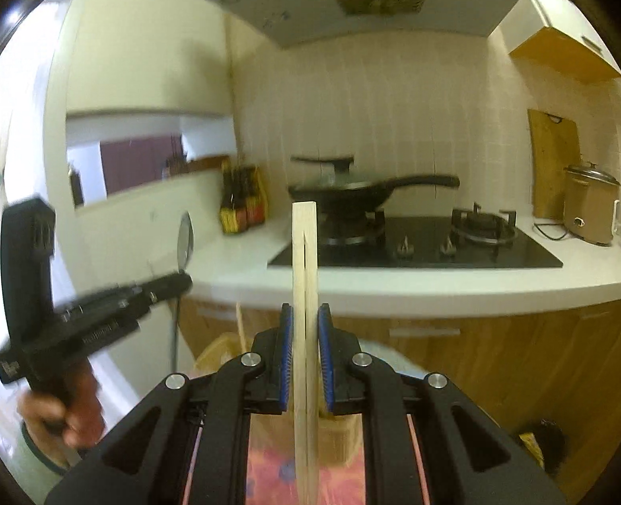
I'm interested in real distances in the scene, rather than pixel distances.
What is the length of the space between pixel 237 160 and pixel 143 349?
848 millimetres

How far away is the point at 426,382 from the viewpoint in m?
0.065

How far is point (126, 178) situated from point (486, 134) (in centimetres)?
204.6

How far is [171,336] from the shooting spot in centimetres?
65.5

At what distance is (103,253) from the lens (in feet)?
1.473

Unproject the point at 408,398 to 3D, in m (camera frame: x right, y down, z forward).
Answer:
(0.032, 0.047, 0.064)

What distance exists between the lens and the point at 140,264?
0.566 metres

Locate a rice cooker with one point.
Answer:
(590,210)

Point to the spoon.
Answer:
[185,240]

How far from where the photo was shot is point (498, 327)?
0.368 m

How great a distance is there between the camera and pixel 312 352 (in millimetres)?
114

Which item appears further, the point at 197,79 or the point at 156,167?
the point at 156,167

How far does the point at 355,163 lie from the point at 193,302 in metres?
0.751

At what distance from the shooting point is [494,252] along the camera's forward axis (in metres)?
0.461

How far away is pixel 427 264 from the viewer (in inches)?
18.22

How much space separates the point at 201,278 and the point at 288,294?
0.242 m

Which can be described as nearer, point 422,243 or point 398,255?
point 398,255

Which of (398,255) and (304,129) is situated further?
(304,129)

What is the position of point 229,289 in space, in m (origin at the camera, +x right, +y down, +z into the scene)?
(-0.179, 0.082, 0.516)
